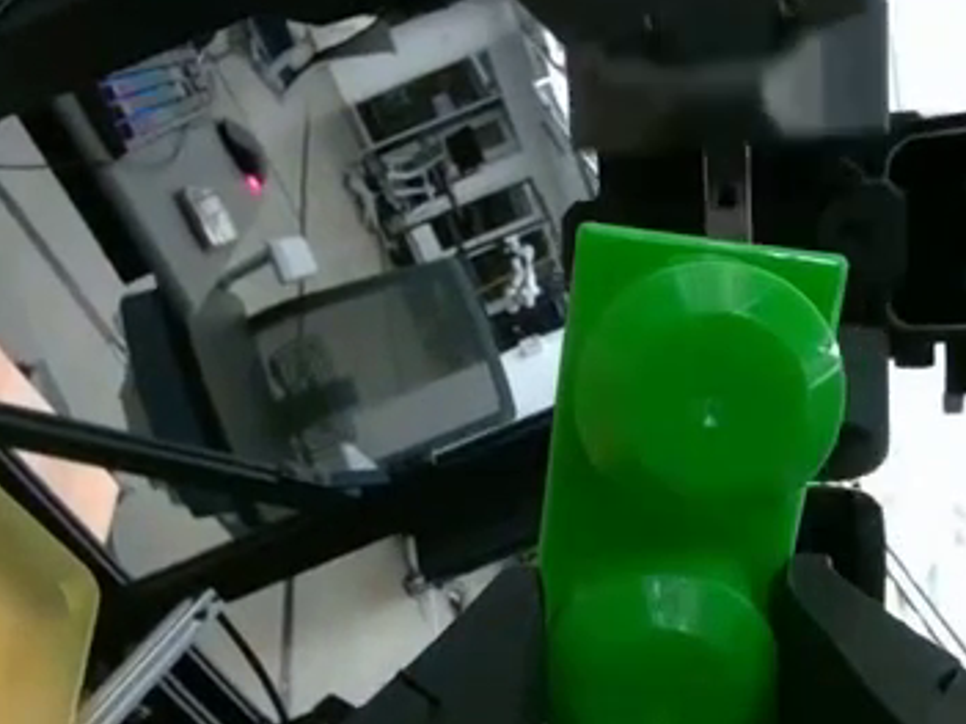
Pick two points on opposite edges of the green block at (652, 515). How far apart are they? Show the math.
Real size ≈ 2.9 cm
Edges: (544, 500), (797, 535)
Apparent size = √((797 - 544)² + (535 - 500)²) = 255 px
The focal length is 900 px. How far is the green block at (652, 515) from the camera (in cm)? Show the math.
Depth = focal length · real size / apparent size = 900 · 2.9 / 255 = 10.2 cm
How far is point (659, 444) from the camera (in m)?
0.091
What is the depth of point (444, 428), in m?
2.183
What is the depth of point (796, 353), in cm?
9.0
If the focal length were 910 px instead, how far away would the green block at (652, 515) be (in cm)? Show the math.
Depth = focal length · real size / apparent size = 910 · 2.9 / 255 = 10.3 cm
